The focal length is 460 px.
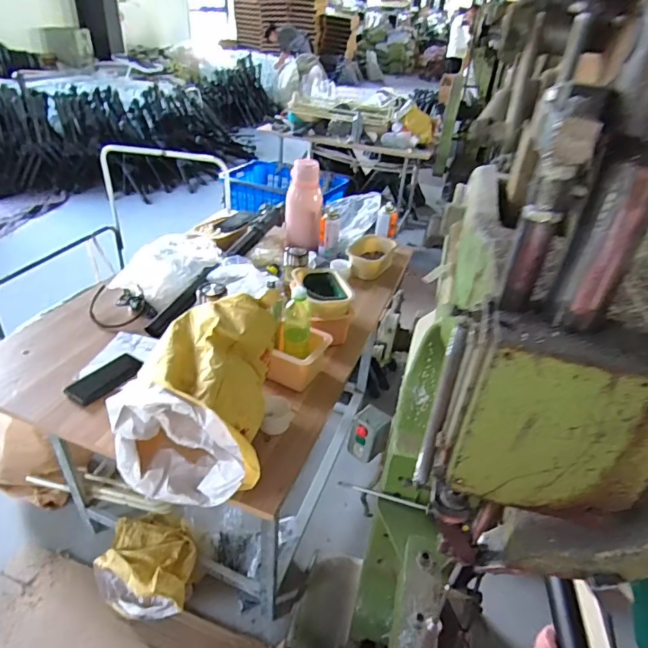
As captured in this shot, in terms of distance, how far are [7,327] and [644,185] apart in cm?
209.2

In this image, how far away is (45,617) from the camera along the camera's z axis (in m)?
1.301

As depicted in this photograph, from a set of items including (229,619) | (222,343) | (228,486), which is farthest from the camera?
(229,619)

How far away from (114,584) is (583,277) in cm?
152.5

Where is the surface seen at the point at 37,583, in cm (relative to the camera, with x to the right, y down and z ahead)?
(-84.9, 76.7, 136.6)

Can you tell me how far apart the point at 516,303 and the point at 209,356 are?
64.6 cm

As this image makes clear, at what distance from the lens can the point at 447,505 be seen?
323 mm

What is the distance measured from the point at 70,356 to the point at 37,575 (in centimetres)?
79.3

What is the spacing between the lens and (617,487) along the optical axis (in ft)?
0.854

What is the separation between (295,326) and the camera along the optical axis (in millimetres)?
1032

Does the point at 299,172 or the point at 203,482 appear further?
the point at 299,172

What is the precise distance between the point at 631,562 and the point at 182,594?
1.223 meters

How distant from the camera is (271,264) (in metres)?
1.450

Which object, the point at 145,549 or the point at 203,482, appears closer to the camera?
the point at 203,482

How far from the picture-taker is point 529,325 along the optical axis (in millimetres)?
246

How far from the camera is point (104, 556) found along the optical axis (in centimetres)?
127.6

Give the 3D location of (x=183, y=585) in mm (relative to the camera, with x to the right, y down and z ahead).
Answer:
(-376, 697, 1231)

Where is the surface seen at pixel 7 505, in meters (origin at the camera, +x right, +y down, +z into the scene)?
(-1.157, 0.664, 1.688)

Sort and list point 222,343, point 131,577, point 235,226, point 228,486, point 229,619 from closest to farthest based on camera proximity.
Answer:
point 228,486 < point 222,343 < point 131,577 < point 229,619 < point 235,226

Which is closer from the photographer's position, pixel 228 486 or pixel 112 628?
pixel 228 486

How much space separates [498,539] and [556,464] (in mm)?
155

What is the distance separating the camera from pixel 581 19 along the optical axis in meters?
0.209

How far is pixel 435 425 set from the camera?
32.0 centimetres
